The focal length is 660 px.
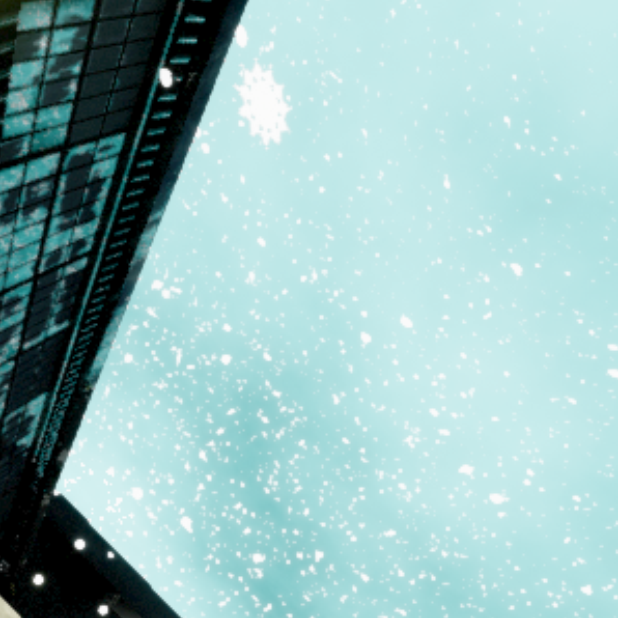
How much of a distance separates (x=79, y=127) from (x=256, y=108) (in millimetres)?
4745

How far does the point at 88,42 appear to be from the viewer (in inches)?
177

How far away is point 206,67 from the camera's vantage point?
5.38m

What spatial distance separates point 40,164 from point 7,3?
1.52 meters

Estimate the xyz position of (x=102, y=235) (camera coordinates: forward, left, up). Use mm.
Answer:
(6306, 2009, 683)

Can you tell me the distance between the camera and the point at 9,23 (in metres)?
3.67

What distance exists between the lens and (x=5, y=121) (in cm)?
434

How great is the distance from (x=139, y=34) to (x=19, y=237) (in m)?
1.84

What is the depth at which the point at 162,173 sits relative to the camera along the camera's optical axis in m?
6.03

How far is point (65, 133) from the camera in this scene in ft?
16.2

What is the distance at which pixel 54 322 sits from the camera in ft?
22.6

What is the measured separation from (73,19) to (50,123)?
768 mm

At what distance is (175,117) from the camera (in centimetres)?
571

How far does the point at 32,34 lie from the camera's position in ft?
13.3

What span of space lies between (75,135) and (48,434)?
5.05 m

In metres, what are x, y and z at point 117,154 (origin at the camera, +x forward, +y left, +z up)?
(5.70, 1.67, 1.29)

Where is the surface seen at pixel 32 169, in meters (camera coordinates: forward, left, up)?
(4.89, 2.08, 1.02)
